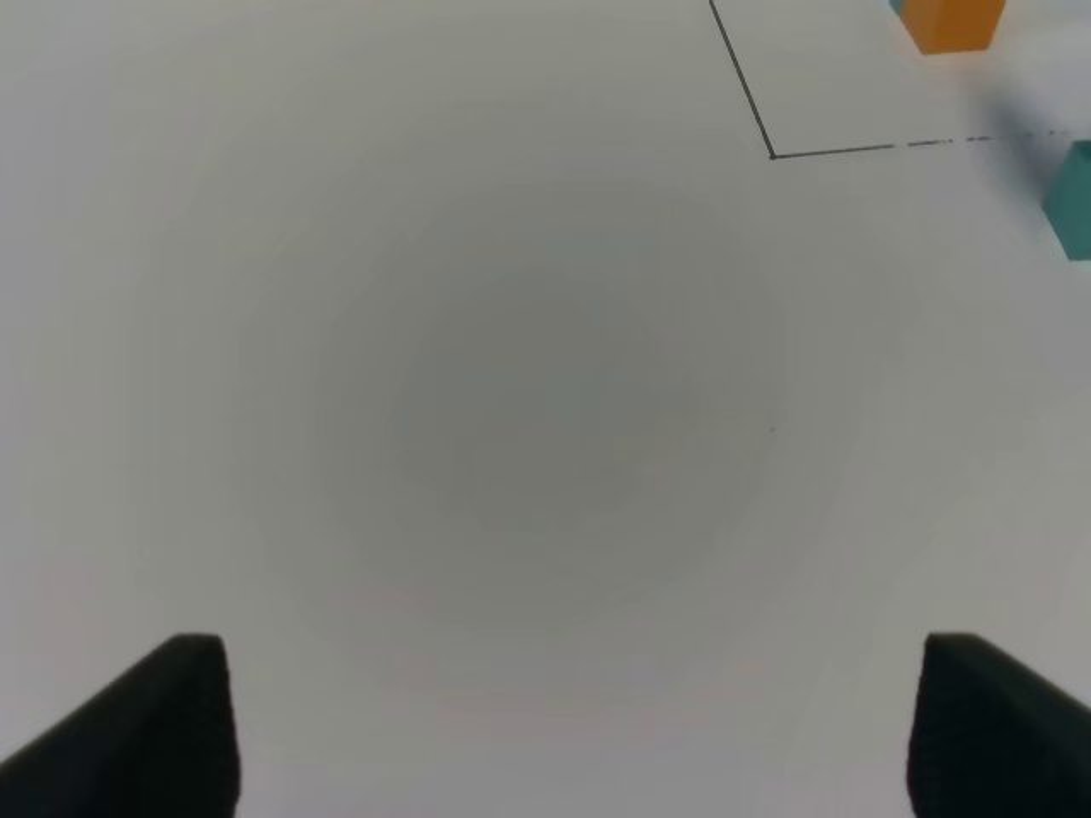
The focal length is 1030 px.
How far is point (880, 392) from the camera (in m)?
0.44
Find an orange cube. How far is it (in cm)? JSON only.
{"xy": [945, 26], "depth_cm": 58.5}
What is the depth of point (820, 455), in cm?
42.3
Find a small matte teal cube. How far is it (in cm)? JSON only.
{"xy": [1059, 212], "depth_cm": 51.3}
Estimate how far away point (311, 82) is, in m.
0.56
